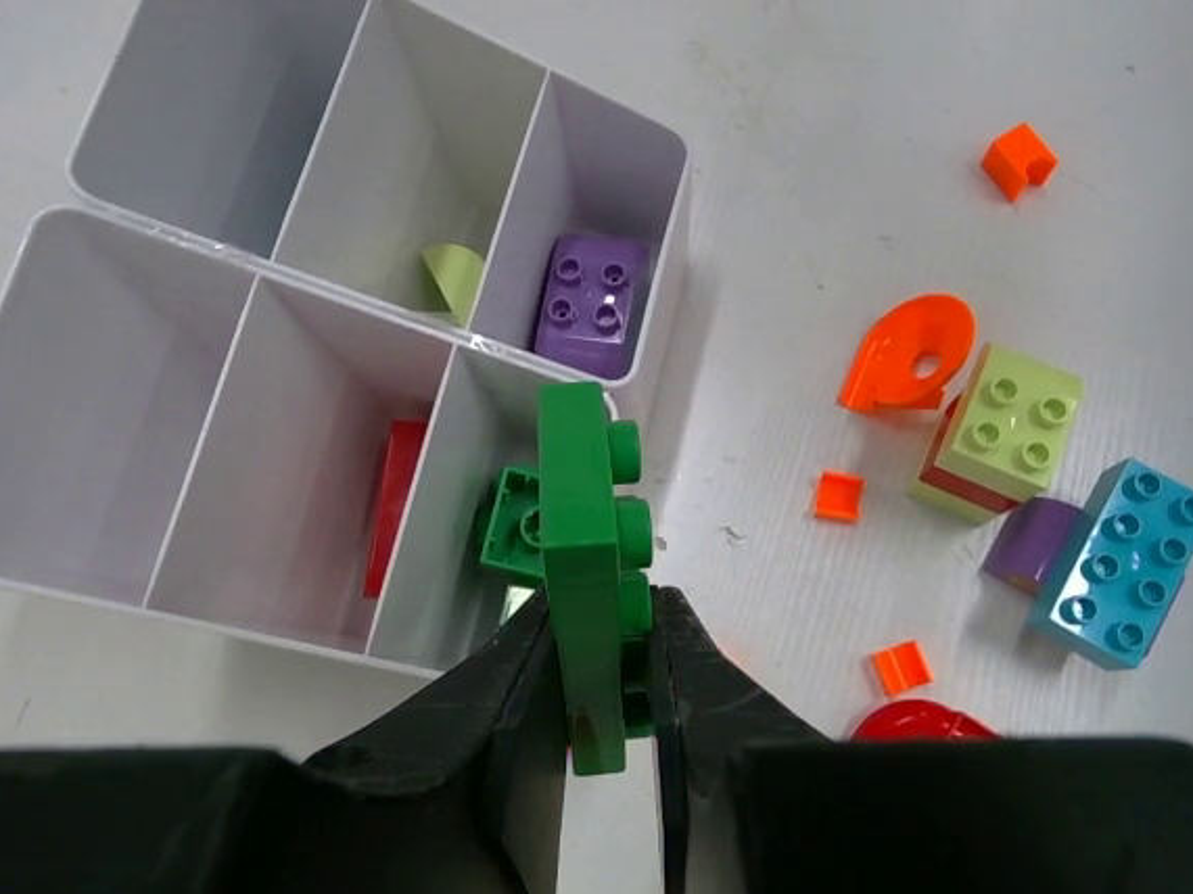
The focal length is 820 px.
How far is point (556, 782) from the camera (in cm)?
11.5
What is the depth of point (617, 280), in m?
0.289
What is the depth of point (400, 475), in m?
0.286
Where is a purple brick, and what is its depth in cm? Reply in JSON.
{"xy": [1035, 533], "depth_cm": 29.0}
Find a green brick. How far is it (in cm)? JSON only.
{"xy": [1012, 427], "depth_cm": 25.6}
